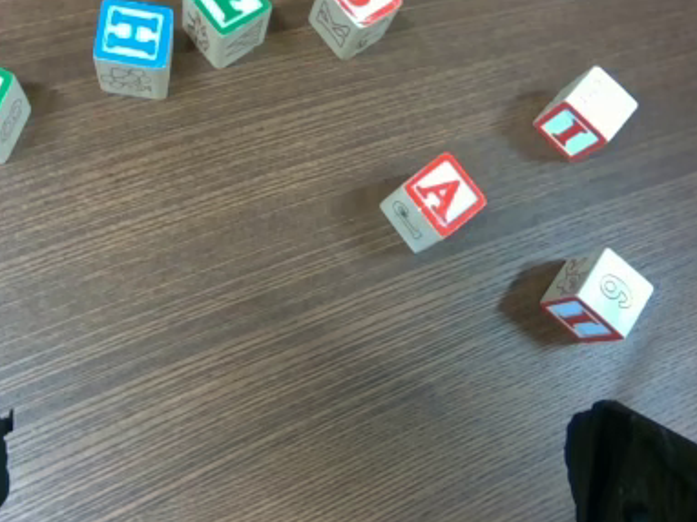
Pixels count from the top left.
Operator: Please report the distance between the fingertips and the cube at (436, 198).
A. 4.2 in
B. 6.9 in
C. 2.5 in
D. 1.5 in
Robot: B. 6.9 in
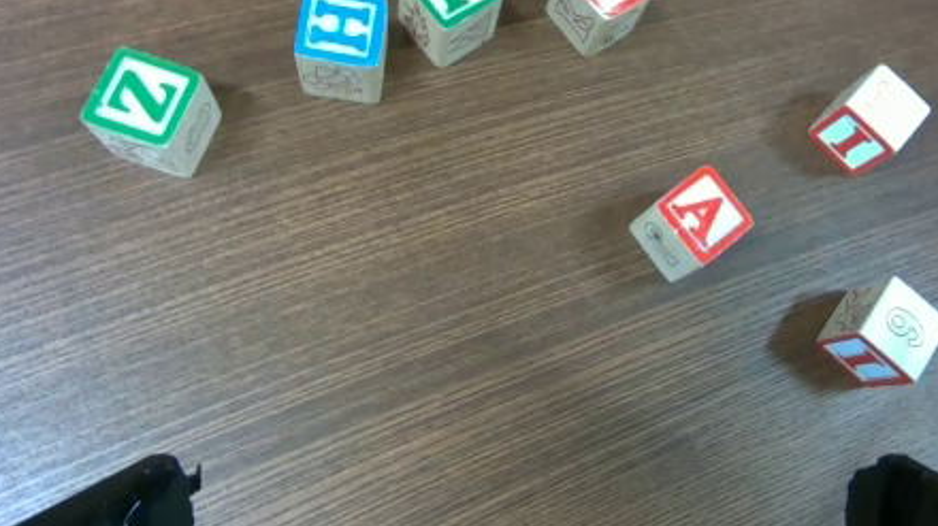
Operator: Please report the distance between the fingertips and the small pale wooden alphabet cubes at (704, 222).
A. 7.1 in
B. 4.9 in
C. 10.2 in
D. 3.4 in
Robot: A. 7.1 in
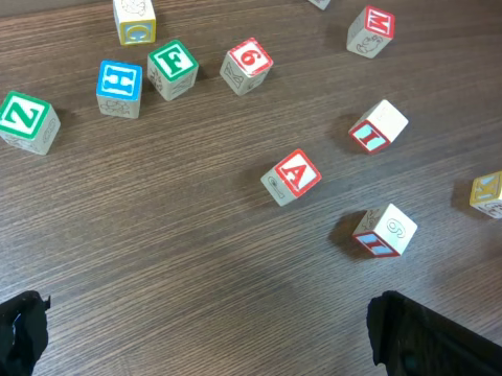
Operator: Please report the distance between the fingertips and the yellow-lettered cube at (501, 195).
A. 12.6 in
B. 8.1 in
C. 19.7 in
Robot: A. 12.6 in
